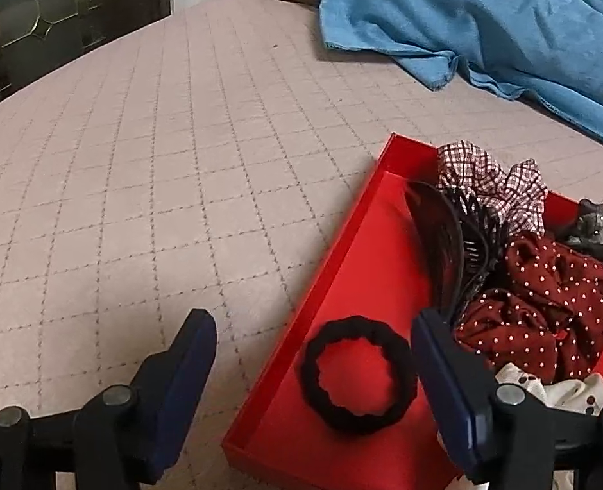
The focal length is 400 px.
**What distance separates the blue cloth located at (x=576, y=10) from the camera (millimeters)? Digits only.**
371

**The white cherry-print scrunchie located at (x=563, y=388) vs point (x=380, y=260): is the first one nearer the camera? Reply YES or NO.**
YES.

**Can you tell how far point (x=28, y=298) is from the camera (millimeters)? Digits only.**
186

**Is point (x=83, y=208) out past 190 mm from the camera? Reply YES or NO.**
YES.

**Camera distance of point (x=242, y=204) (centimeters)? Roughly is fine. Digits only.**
26

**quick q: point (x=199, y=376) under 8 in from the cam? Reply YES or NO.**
YES.

